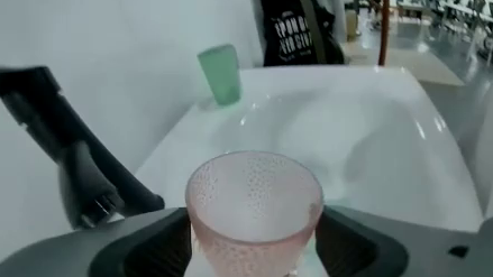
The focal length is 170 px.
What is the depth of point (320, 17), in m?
0.456
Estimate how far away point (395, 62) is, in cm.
182.6
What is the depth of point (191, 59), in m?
0.317
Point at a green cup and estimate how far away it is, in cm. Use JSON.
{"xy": [219, 61], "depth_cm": 25.0}
